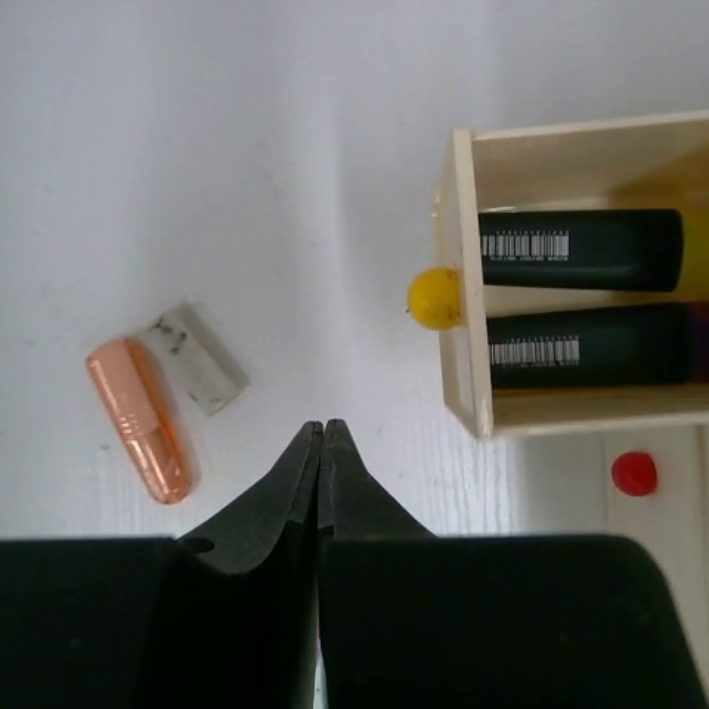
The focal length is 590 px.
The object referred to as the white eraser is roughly 5.4 centimeters long.
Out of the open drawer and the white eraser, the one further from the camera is the white eraser.
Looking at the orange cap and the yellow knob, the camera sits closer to the yellow knob.
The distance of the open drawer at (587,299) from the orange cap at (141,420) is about 20.7 centimeters.
